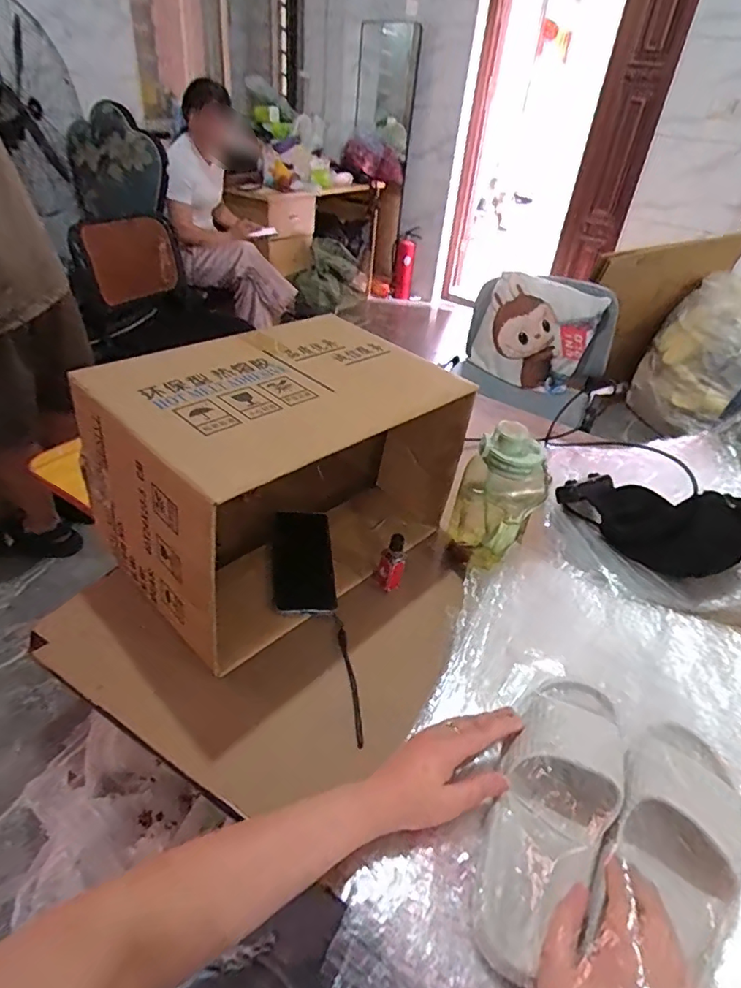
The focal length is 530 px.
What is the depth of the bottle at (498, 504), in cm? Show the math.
Edges: (531, 434), (455, 563)
Real size ≈ 20.2 cm
Size in pixels = √((531 - 455)² + (563 - 434)²) = 150 px
Distance = focal length · real size / size in pixels = 530 · 20.2 / 150 = 71.4 cm
